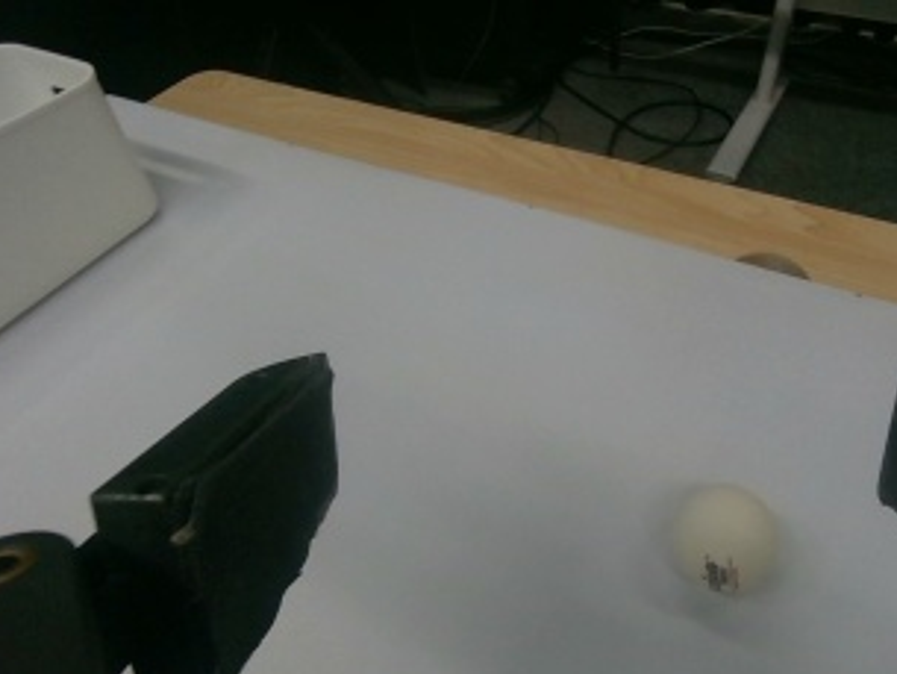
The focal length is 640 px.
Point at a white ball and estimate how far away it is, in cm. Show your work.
Position in the image: (724, 522)
Edge pixels: (724, 484), (724, 593)
Apparent span = 593 − 484 = 109 px
True span ≈ 3.9 cm
Depth = focal length × true span ÷ apparent span = 640 × 3.9 ÷ 109 = 22.9 cm
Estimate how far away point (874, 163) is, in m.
1.511
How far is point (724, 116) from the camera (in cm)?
165.0
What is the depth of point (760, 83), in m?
1.635
